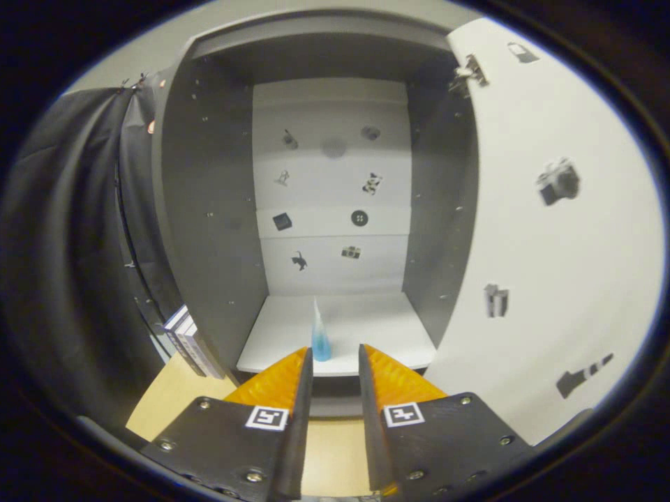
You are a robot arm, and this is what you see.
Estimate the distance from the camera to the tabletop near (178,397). 43.5 cm
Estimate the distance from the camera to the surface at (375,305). 49.0 cm
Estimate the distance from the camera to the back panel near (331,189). 49.0 cm
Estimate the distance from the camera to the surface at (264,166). 46.9 cm
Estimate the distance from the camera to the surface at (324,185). 48.6 cm
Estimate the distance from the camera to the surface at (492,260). 20.8 cm
